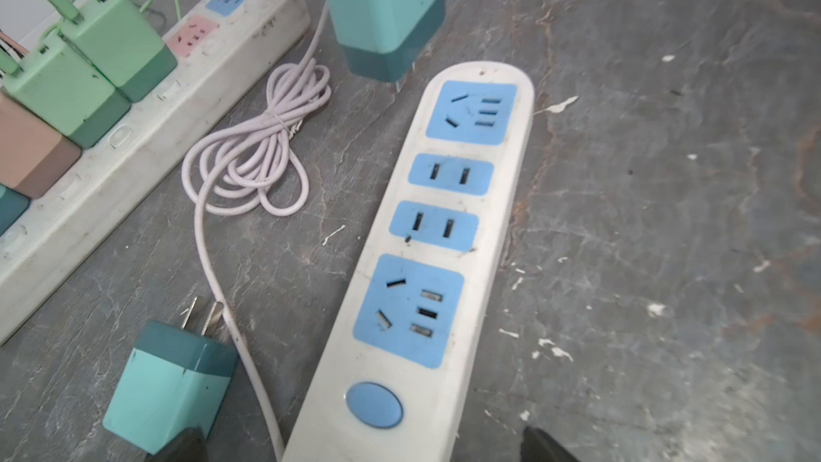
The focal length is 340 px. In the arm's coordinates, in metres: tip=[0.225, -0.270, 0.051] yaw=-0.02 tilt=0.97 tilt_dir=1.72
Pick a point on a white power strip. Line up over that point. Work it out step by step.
White power strip: pixel (371, 443)
Spot straight below the gripper: (374, 444)
Error right in the image ≈ -0.001 m
Error up in the image ≈ 0.000 m
Image right, in the arm's axes = (cos(yaw), sin(yaw)) = (cos(-0.02), sin(-0.02)) = (1.000, -0.020)
Image up, in the arm's axes = (-sin(yaw), cos(yaw)) = (0.020, 1.000)
Move = error right · image right + error up · image up = -0.001 · (1.000, -0.020) + 0.000 · (0.020, 1.000) = (-0.001, 0.000) m
Target = tip + move = (0.225, -0.270) + (-0.001, 0.000) = (0.224, -0.270) m
Distance to move = √((-0.001)² + 0.000²) = 0.001 m
Already lined up (within 0.02 m)? 0.001 < 0.02, so yes
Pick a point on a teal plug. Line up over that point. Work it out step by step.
Teal plug: pixel (179, 369)
Spot straight below the gripper: (374, 444)
Error right in the image ≈ -0.084 m
Error up in the image ≈ 0.026 m
Image right, in the arm's axes = (cos(yaw), sin(yaw)) = (cos(-0.02), sin(-0.02)) = (1.000, -0.020)
Image up, in the arm's axes = (-sin(yaw), cos(yaw)) = (0.020, 1.000)
Move = error right · image right + error up · image up = -0.084 · (1.000, -0.020) + 0.026 · (0.020, 1.000) = (-0.083, 0.028) m
Target = tip + move = (0.225, -0.270) + (-0.083, 0.028) = (0.142, -0.242) m
Distance to move = √((-0.083)² + 0.028²) = 0.088 m
Already lined up (within 0.02 m)? 0.088 ≥ 0.02, so no
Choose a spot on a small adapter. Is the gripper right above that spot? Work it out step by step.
Small adapter: pixel (58, 86)
Spot straight below the gripper: (374, 444)
Error right in the image ≈ -0.174 m
Error up in the image ≈ 0.171 m
Image right, in the arm's axes = (cos(yaw), sin(yaw)) = (cos(-0.02), sin(-0.02)) = (1.000, -0.020)
Image up, in the arm's axes = (-sin(yaw), cos(yaw)) = (0.020, 1.000)
Move = error right · image right + error up · image up = -0.174 · (1.000, -0.020) + 0.171 · (0.020, 1.000) = (-0.171, 0.174) m
Target = tip + move = (0.225, -0.270) + (-0.171, 0.174) = (0.054, -0.096) m
Distance to move = √((-0.171)² + 0.174²) = 0.244 m
Lined up (within 0.02 m)? 0.244 ≥ 0.02, so no
